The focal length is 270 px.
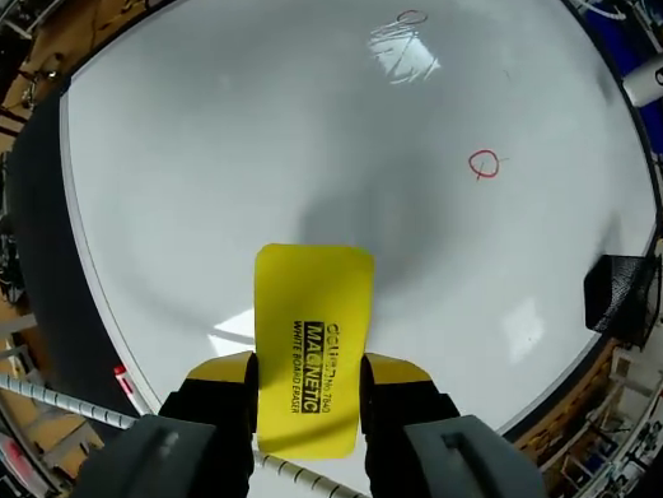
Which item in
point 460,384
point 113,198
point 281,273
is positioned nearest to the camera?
point 281,273

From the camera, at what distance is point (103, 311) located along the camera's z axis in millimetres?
169

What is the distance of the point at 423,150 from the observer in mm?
183

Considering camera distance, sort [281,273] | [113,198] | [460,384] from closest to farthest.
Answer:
[281,273] → [113,198] → [460,384]

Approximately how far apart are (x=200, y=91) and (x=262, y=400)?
0.219 metres

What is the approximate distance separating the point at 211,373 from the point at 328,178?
0.140 metres

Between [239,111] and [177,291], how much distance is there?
14.3cm

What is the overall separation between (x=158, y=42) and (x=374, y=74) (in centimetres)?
21.6

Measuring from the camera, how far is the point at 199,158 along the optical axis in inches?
6.77

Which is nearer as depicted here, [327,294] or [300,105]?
[327,294]

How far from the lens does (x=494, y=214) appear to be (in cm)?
18.8

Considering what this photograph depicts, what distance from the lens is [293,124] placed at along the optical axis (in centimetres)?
17.6

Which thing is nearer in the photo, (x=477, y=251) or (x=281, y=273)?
(x=281, y=273)

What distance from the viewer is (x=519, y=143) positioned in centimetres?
18.9

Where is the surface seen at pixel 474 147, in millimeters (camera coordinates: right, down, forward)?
(118, -81, 186)

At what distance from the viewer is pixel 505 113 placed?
187 millimetres

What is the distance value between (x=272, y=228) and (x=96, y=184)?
6.89 inches

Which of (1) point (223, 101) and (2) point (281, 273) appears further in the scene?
(1) point (223, 101)

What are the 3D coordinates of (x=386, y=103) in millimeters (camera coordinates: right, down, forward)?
(43, -109, 180)

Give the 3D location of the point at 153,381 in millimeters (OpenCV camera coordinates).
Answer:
(-151, 117, 174)

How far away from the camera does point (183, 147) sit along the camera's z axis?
17.1 centimetres

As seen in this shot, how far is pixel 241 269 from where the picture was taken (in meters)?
0.177

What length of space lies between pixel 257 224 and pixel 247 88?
108 mm
